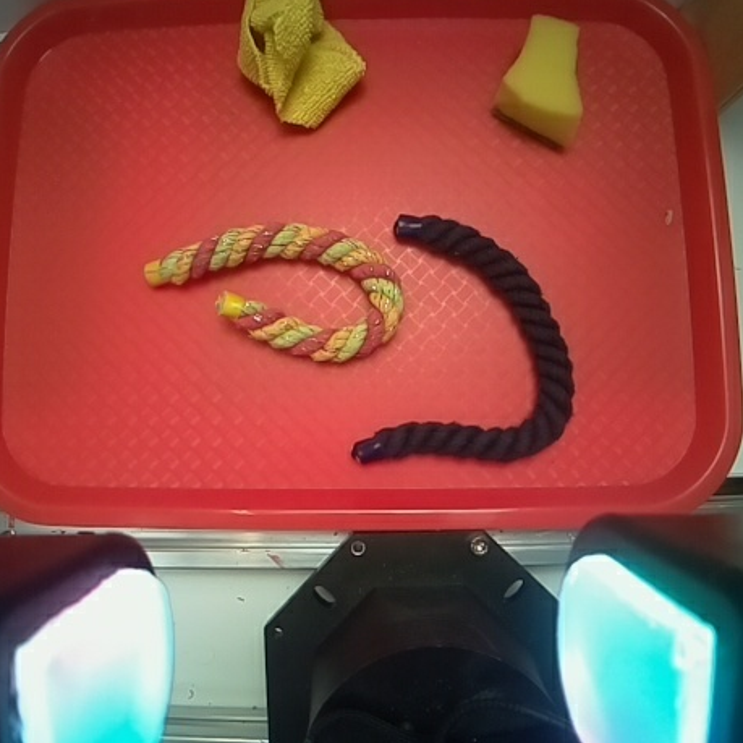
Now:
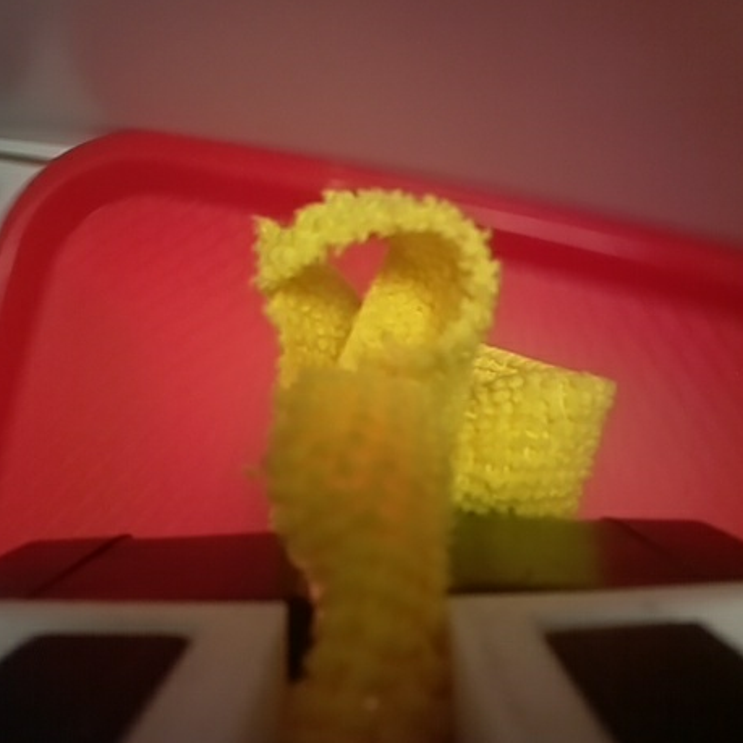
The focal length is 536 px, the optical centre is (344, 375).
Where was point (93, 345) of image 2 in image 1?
[62, 126]
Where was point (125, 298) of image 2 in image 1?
[76, 94]
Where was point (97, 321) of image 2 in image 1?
[62, 112]
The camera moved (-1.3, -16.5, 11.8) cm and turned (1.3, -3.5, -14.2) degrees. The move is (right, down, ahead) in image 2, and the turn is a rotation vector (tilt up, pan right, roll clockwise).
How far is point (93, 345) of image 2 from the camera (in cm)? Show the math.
Match in image 1: (62, 126)
Lens distortion: too large to triangulate
Depth ≈ 20.2 cm
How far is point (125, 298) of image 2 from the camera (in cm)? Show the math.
Match in image 1: (76, 94)
Lens distortion: too large to triangulate
Depth ≈ 20.2 cm
